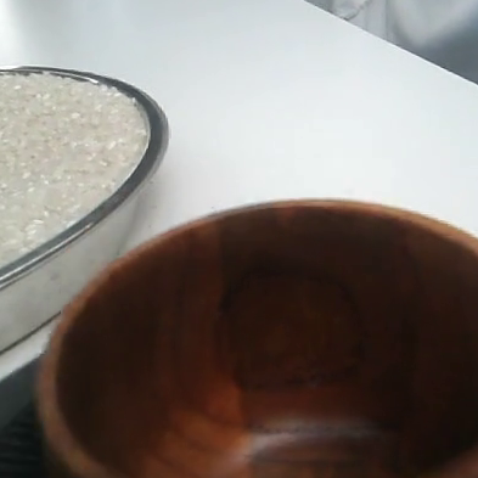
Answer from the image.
Does the left side of the frame lie nearer to the rice near (21,152) than the right side does?
(A) no
(B) yes
Answer: B
Starting at the middle of the photo, does the path to the rice near (21,152) head towards or away from the left border?
(A) towards
(B) away from
Answer: A
